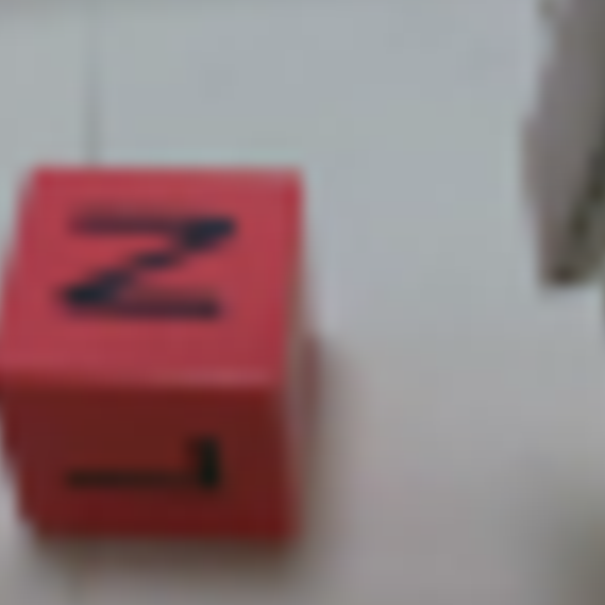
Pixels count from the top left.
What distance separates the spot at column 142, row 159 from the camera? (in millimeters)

Close to 275 millimeters.

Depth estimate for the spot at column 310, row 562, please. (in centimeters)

Maybe 22.8 centimeters.

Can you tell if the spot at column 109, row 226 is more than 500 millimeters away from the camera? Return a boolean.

false

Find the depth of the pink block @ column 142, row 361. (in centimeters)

Roughly 20.8 centimeters from the viewpoint.

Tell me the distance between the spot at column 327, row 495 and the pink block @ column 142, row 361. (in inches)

About 1.5 inches, straight-line.

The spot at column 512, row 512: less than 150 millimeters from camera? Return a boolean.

false

